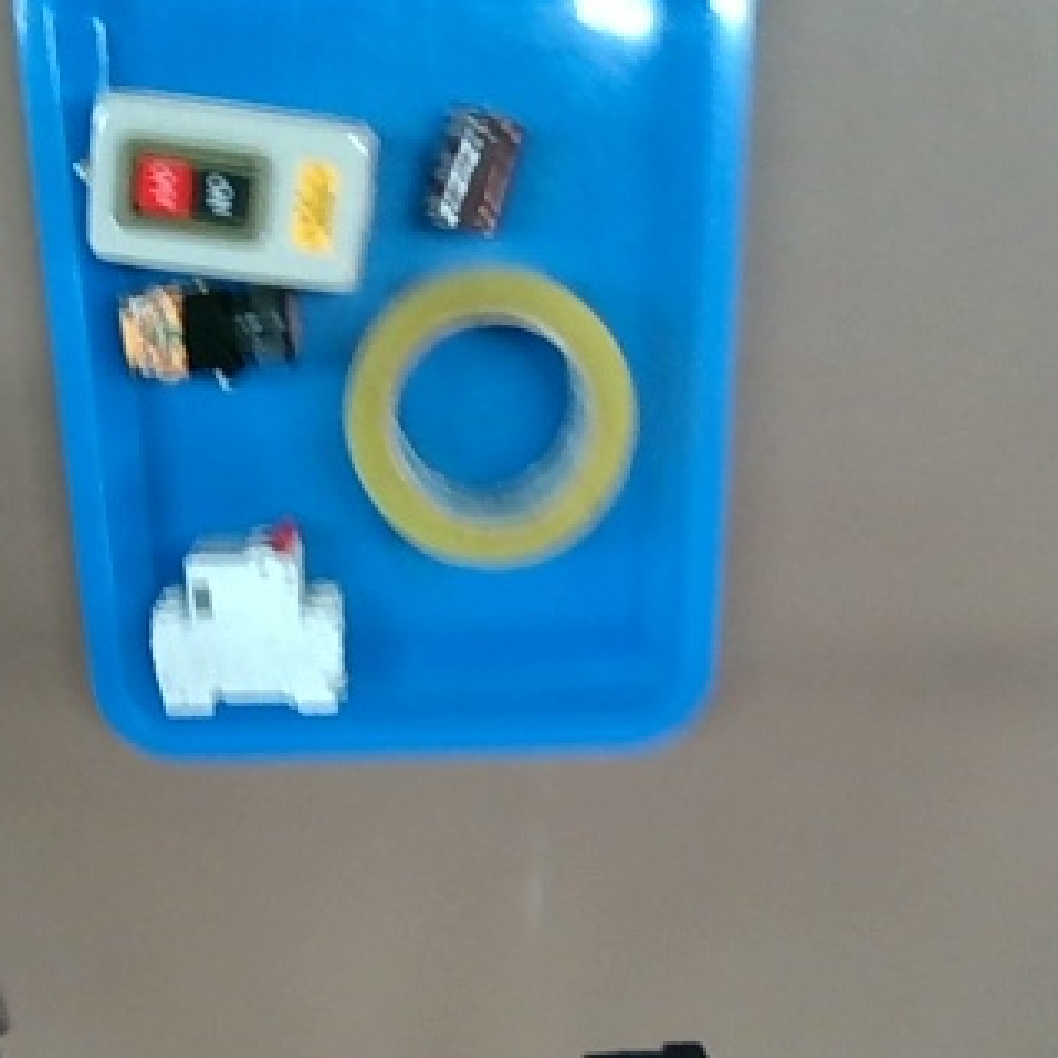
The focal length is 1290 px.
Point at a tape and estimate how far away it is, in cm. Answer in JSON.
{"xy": [509, 525], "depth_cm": 50.8}
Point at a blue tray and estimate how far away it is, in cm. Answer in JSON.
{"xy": [582, 11], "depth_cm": 48.0}
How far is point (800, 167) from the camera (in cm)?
50.0
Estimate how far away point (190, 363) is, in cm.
50.0
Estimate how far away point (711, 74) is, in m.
0.463
